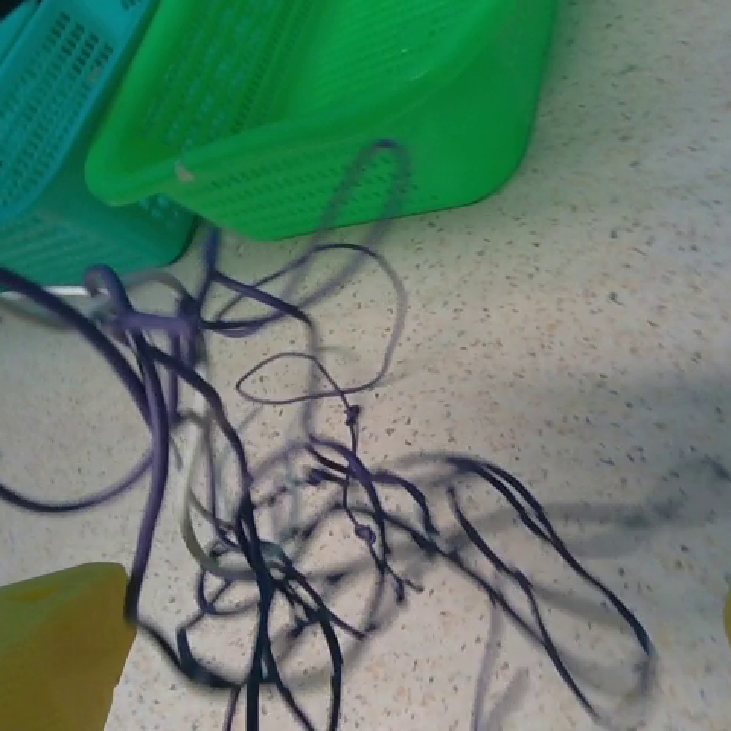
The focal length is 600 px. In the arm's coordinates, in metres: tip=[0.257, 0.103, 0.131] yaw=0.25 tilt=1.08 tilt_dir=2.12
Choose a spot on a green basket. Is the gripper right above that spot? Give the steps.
Green basket: at (245, 105)
Where the gripper would land: (619, 657)
Offset right in the image ≈ -0.180 m
Offset up in the image ≈ 0.348 m
Image right, in the arm's axes = (cos(yaw), sin(yaw)) = (cos(0.25), sin(0.25)) = (0.969, 0.247)
Image up, in the arm's axes = (-sin(yaw), cos(yaw)) = (-0.247, 0.969)
Move = offset right · image right + offset up · image up = -0.180 · (0.969, 0.247) + 0.348 · (-0.247, 0.969) = (-0.260, 0.293) m
Goal = tip + move = (0.257, 0.103) + (-0.260, 0.293) = (-0.003, 0.396) m
Length of the move = √((-0.260)² + 0.293²) = 0.392 m
Lined up (within 0.02 m)? 0.392 ≥ 0.02, so no
